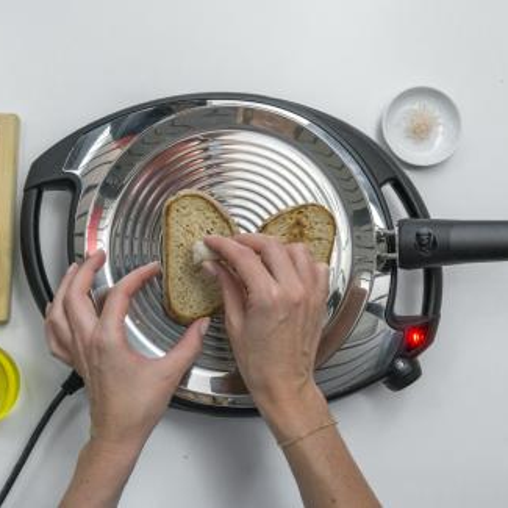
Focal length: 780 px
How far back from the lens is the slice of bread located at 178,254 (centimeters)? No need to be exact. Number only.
67
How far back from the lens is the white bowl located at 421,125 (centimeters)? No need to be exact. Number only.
75
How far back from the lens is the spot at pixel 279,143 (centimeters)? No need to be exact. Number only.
71
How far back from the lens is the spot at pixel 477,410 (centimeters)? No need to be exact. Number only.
77
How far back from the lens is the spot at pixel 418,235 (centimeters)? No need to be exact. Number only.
67
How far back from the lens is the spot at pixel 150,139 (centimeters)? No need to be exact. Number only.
70
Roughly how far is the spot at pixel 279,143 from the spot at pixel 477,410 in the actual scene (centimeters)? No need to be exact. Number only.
33
